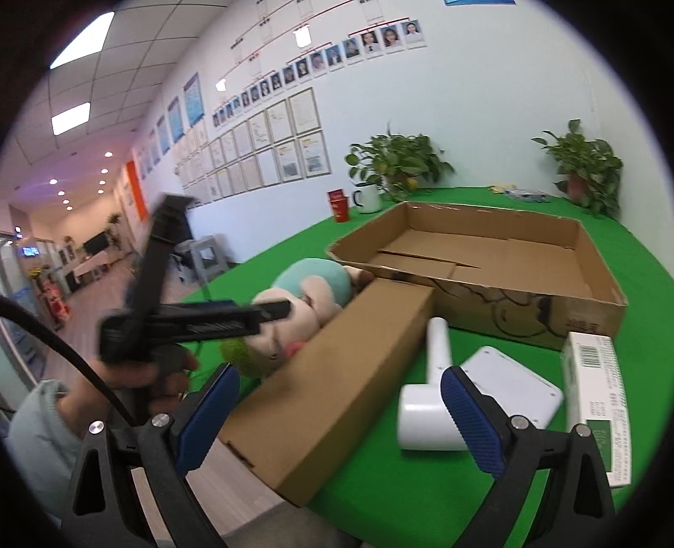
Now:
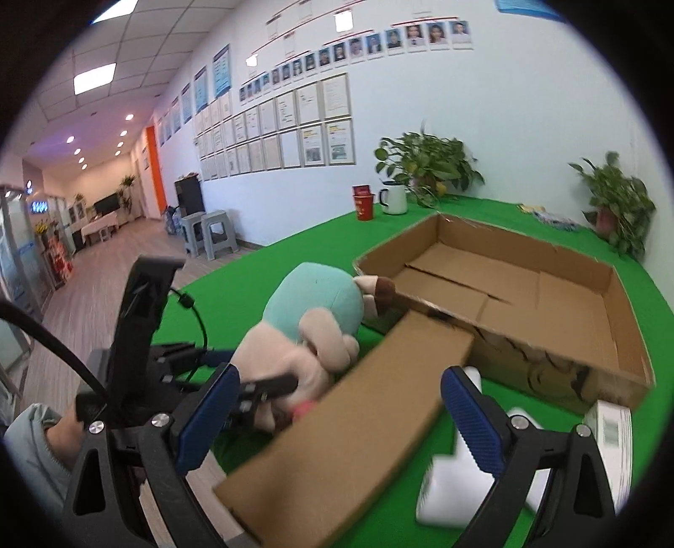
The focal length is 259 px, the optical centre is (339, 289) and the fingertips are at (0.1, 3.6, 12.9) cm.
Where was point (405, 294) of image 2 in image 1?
[368, 265]
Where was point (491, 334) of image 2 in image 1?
[449, 284]
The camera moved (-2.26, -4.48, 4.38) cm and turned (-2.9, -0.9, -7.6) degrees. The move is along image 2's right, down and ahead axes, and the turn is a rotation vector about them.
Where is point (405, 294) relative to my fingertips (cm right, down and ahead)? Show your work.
Match in image 1: (368, 265)
Lens distortion: small
Without the rotation = (368, 265) rotated by (2.9, 0.9, 7.6) degrees = (376, 256)
Disparity in y = 256 - 294 = -38 px
Pixels from centre = 256 - 289 = -33 px
Depth = (focal length · move down - pixels from centre · move ahead) / disparity = (259 · (-4.48) - (-33) · 4.38) / (-38) = (-1160.32 - (-144.54)) / (-38) = -1015.78 / (-38) = 26.7 cm
Right of the camera ≈ 7.0 cm
Down from the camera ≈ 0.5 cm
Offset = (right, down, depth) - fingertips = (7.0, 0.5, 26.7) - (0.1, 3.6, 12.9) = (6.9, -3.1, 13.8) cm
Would the fingertips close on that exact spot? no
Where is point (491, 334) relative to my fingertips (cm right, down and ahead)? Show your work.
Match in image 1: (449, 284)
Lens distortion: too large to triangulate
Estimated depth ≈ 21.0 cm
Right of the camera ≈ 14.2 cm
Down from the camera ≈ 4.2 cm
Offset = (right, down, depth) - fingertips = (14.2, 4.2, 21.0) - (0.1, 3.6, 12.9) = (14.1, 0.6, 8.1) cm
Would the fingertips close on that exact spot? no
